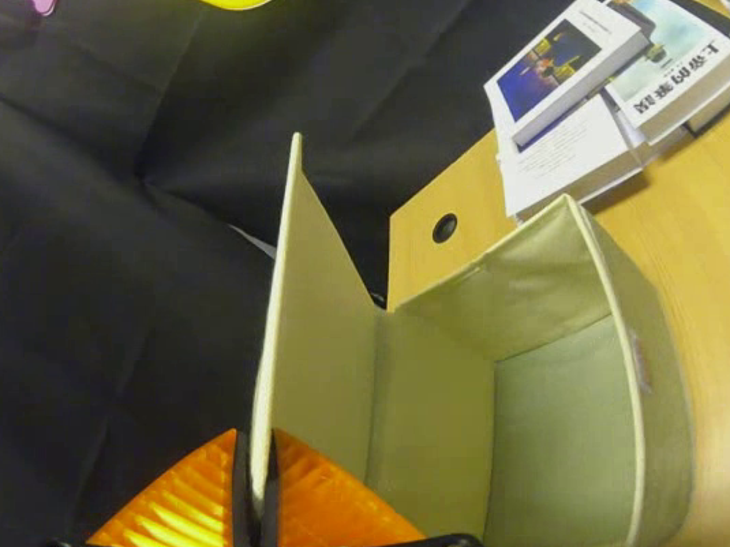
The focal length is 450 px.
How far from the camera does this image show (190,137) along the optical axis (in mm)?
841

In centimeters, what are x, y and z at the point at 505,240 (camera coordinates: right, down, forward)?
(10.3, -2.6, 31.3)

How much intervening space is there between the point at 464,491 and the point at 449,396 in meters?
0.096

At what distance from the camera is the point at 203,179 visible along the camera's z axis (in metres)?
0.930

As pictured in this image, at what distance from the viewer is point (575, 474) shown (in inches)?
11.94

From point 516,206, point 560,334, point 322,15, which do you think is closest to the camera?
point 560,334

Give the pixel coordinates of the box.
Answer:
(596, 389)

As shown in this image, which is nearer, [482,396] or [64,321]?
[482,396]

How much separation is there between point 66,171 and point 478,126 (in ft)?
2.761

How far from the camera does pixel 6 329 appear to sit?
545 millimetres

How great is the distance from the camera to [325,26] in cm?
65.1

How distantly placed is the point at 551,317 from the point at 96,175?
90.3 cm

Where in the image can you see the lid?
[311, 323]

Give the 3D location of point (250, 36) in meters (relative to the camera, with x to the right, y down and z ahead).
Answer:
(-0.178, -0.480, 0.666)

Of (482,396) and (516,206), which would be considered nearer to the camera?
(482,396)

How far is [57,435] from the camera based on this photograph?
0.525m

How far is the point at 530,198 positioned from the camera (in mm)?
464

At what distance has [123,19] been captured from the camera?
0.621 m

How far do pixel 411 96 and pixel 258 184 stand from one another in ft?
1.305
